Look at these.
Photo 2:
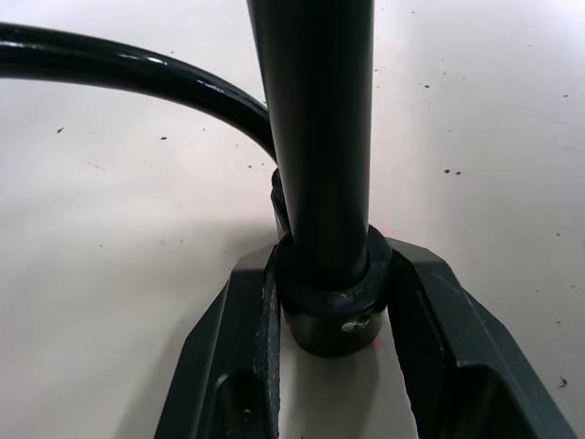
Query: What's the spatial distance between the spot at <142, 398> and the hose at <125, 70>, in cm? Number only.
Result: 7.8
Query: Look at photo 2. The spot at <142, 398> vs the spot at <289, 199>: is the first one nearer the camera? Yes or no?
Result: no
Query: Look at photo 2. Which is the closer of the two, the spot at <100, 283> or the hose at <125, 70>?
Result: hose at <125, 70>
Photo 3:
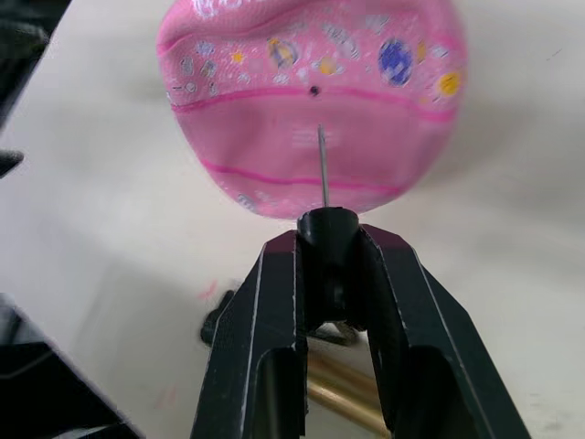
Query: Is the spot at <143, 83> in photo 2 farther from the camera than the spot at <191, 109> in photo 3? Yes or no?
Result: no
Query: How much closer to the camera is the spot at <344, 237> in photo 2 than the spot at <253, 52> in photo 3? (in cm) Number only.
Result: 13.2
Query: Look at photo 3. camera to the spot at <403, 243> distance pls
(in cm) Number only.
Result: 7.9
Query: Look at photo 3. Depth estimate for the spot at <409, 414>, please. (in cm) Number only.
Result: 6.5
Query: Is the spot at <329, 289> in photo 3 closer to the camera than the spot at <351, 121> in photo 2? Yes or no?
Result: no
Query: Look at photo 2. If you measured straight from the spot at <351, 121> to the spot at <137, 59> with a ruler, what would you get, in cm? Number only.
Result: 4.5
